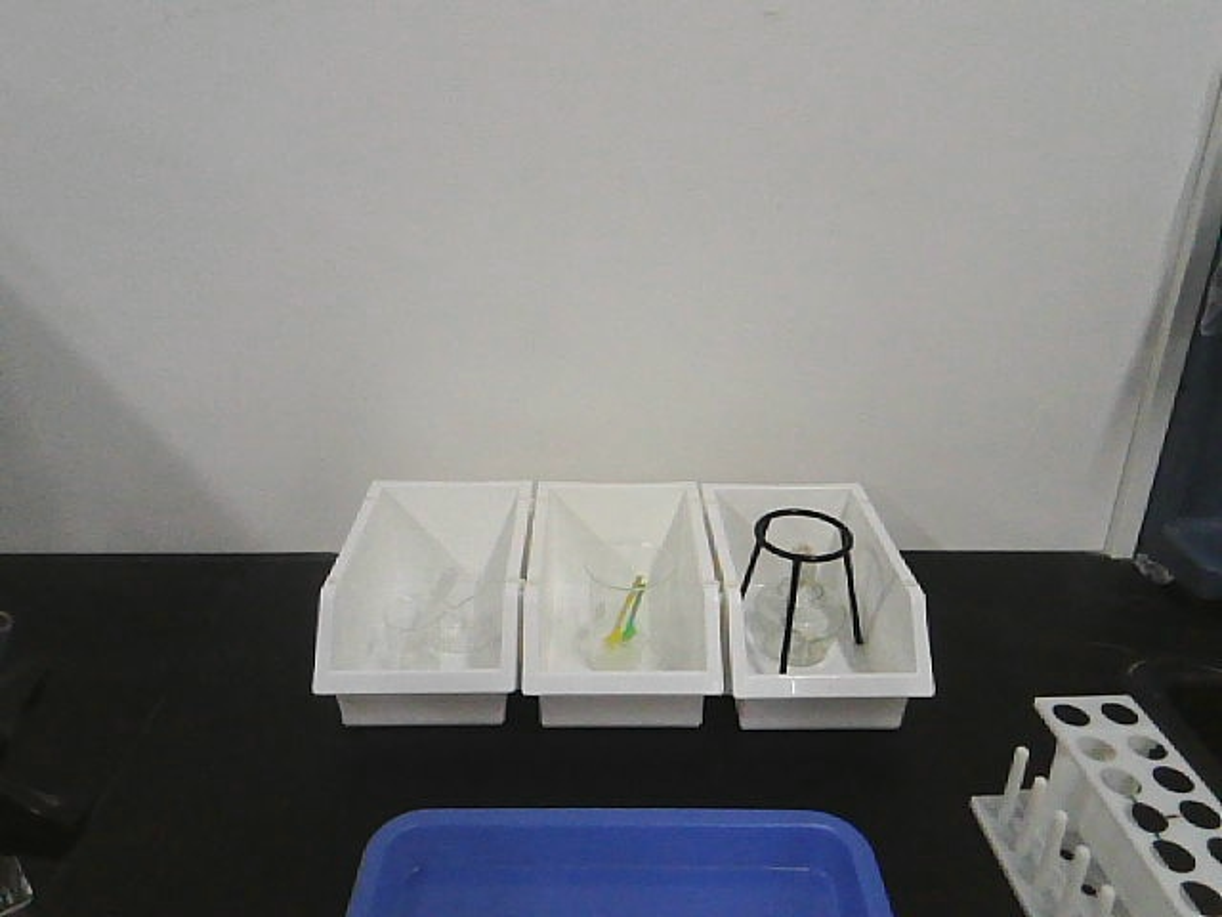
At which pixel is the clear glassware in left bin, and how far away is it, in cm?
(421, 627), 85.8 cm
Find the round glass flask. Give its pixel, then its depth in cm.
(812, 640), 83.9 cm
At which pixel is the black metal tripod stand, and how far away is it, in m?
(760, 532), 0.900 m
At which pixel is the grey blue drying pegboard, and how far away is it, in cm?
(1180, 535), 94.1 cm
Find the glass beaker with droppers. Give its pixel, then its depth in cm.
(621, 585), 92.1 cm
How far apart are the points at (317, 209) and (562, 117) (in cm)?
23.8
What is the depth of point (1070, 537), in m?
1.002
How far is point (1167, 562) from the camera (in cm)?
92.5
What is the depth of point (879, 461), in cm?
96.1
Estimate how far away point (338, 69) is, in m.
0.814
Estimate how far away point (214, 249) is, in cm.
87.8
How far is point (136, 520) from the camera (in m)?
0.989
